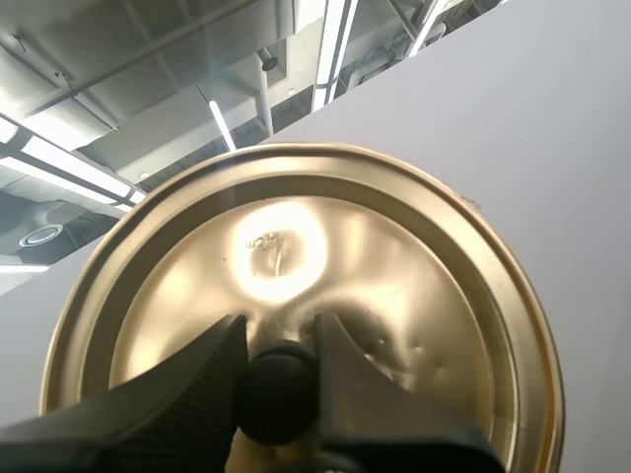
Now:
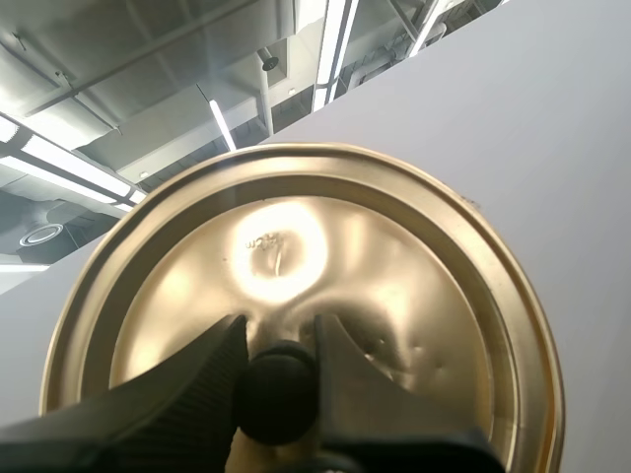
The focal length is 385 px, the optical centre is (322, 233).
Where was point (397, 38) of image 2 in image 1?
[397, 38]
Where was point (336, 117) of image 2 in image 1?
[336, 117]
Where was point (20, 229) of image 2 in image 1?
[20, 229]
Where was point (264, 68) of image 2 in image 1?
[264, 68]
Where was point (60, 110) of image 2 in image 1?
[59, 111]
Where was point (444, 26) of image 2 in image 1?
[443, 25]
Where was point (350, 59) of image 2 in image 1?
[349, 59]
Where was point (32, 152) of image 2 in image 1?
[31, 153]
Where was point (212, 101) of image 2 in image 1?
[212, 102]
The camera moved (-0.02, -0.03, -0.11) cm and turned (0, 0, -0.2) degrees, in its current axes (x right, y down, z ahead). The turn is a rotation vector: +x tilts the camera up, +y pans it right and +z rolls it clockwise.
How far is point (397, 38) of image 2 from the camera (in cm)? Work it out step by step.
Same point in image 1: (397, 38)
Lens distortion: small
Without the rotation = (397, 38) rotated by (0, 0, 0.2) degrees = (398, 38)
Shift in x = 398 − 397 = 1 px, too small to triangulate
Depth by eye ≈ 248.7 cm
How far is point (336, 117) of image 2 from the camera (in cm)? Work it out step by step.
Same point in image 1: (336, 117)
Lens distortion: small
Without the rotation = (336, 117) rotated by (0, 0, 0.2) degrees = (336, 117)
Shift in x = 336 − 336 = 0 px, too small to triangulate
Depth by eye ≈ 45.1 cm
